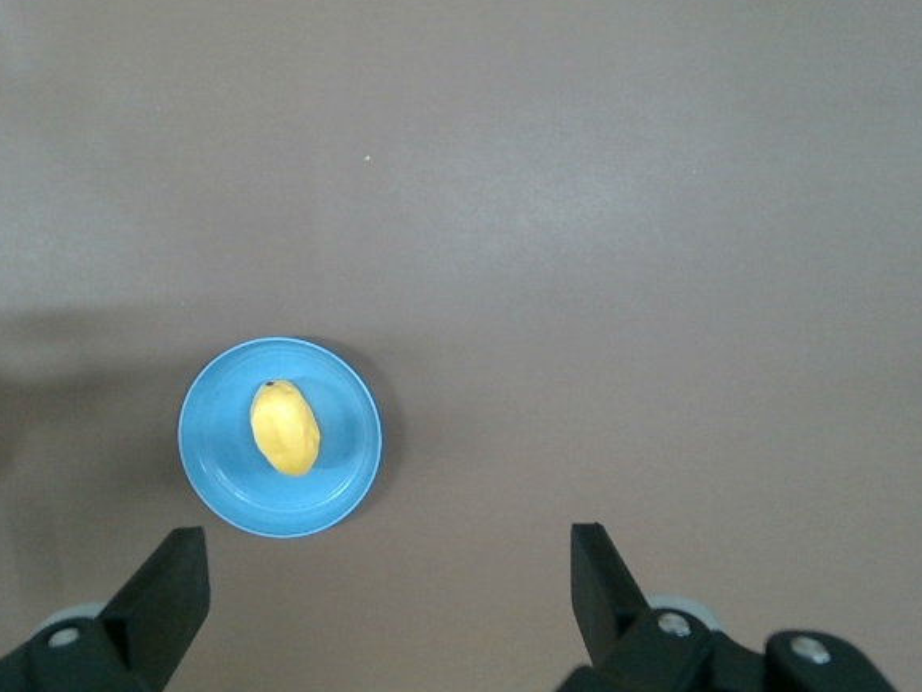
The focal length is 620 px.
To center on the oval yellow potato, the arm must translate left.
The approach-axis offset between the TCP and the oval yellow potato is 37.6 centimeters.
